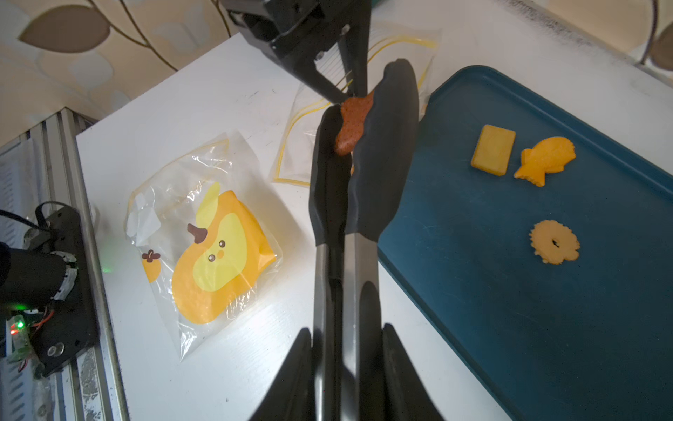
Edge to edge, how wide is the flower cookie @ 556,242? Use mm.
I'd put it at 43mm.

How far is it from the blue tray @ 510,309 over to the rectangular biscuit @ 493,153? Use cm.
Just about 15.4cm.

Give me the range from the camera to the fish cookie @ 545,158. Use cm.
I'd estimate 25.0cm.

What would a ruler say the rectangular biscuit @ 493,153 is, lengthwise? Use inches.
About 2.2in.

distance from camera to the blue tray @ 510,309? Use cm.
About 22.4cm.

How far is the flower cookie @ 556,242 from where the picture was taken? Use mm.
Roughly 235mm.

